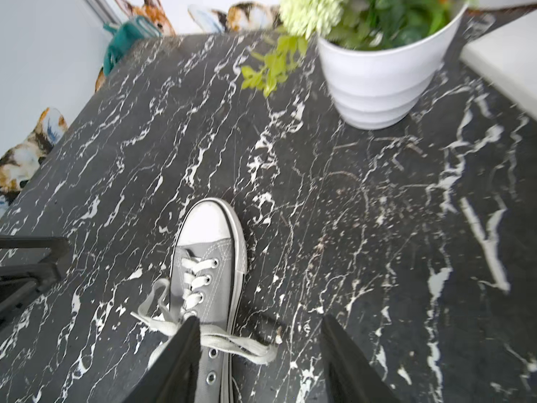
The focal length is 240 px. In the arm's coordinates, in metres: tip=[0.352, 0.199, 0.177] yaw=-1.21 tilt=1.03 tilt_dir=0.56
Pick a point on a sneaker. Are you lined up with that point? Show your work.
Sneaker: at (203, 287)
Where the gripper would land if lowered vertically: (319, 338)
Error right in the image ≈ -0.103 m
Error up in the image ≈ 0.039 m
Image right, in the arm's axes = (cos(yaw), sin(yaw)) = (cos(-1.21), sin(-1.21)) = (0.353, -0.936)
Image up, in the arm's axes = (-sin(yaw), cos(yaw)) = (0.936, 0.353)
Move = error right × image right + error up × image up = -0.103 × (0.353, -0.936) + 0.039 × (0.936, 0.353) = (0.000, 0.110) m
Goal = tip + move = (0.352, 0.199) + (0.000, 0.110) = (0.352, 0.309) m
Distance to move = √(0.000² + 0.110²) = 0.110 m
Lined up (within 0.02 m)? 0.110 ≥ 0.02, so no
